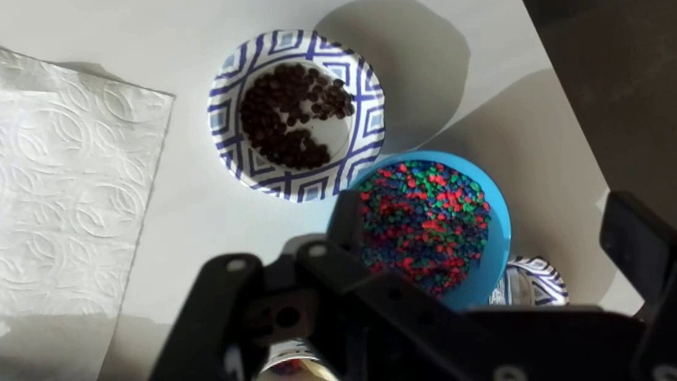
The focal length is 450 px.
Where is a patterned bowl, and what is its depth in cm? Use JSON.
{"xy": [352, 136], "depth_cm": 42.9}
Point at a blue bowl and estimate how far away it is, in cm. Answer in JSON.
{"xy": [470, 296], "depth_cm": 44.1}
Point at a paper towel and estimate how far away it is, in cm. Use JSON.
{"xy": [83, 122], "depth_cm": 37.2}
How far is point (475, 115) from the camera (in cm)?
46.5
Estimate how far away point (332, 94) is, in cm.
41.9
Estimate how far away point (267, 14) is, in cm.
39.7
